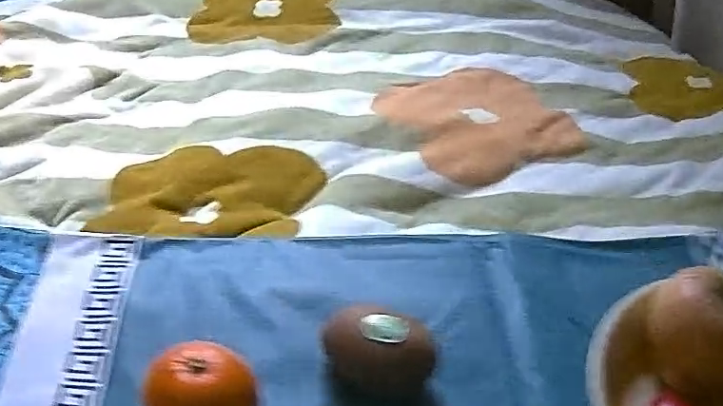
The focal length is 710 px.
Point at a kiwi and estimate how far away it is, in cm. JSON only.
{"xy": [381, 352], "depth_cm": 36.0}
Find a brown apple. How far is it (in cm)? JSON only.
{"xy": [704, 331], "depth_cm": 32.9}
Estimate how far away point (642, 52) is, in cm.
113.3
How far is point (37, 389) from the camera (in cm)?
37.9
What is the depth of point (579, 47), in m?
1.122
